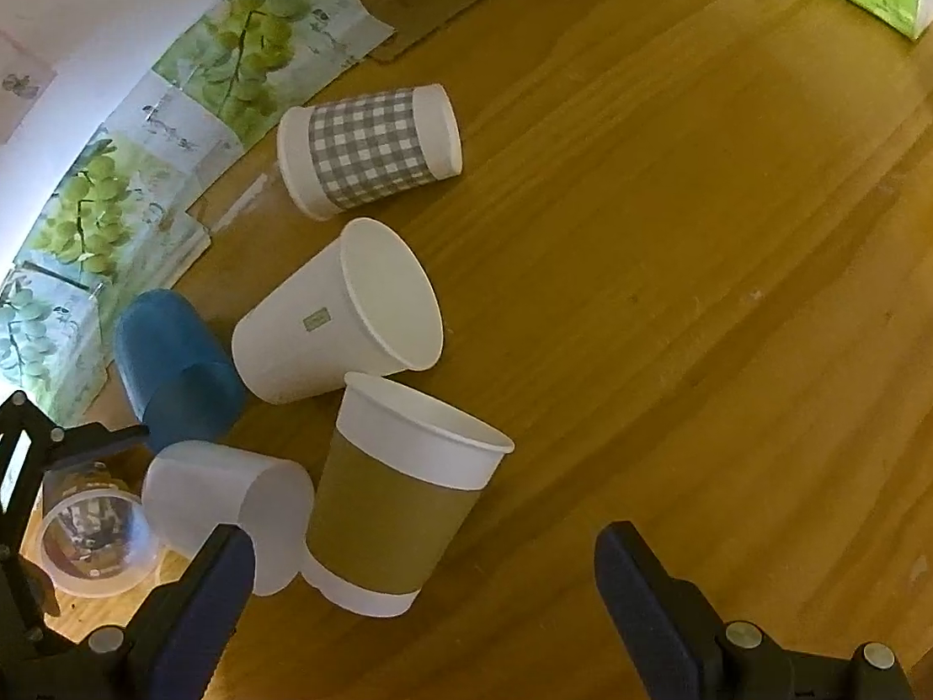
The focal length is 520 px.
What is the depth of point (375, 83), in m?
0.34
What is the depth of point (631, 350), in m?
0.21
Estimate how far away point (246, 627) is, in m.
0.27
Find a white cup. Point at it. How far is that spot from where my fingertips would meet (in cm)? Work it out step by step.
Where the fingertips would meet: pixel (430, 533), depth ≈ 12.9 cm
White cup: pixel (359, 310), depth ≈ 20.0 cm
Forward = object depth - fingertip depth = 20.0 - 12.9 = 7.1 cm
Right of the fingertips ≈ -2.7 cm
Down from the fingertips ≈ -6.8 cm
Straight-line distance = √(forward² + right² + down²) = √(7.1² + (-2.7)² + (-6.8)²) = 10.2 cm
